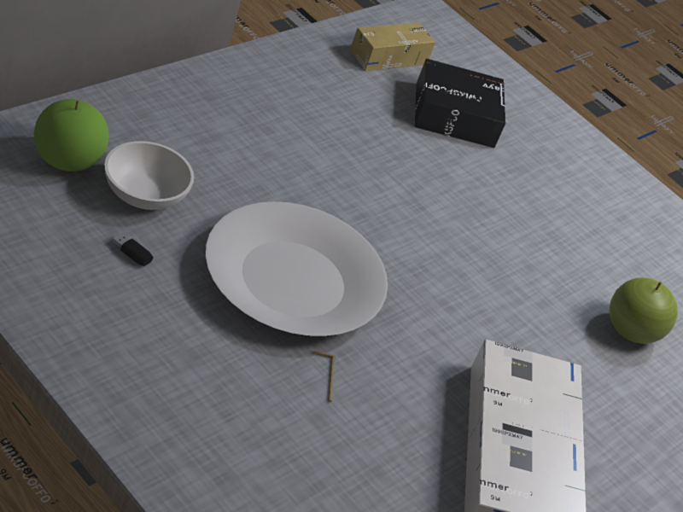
### Distance between the plate at (296, 268) and the box at (460, 103) please
About 0.33 meters.

### From the camera, how far is the bowl at (148, 174)?
About 1.33 meters.

### Tell me the distance between the camera and the plug at (133, 249).
About 1.24 meters.

### Need to know the nearer one: the box at (460, 103) or the plate at (296, 268).
The plate.

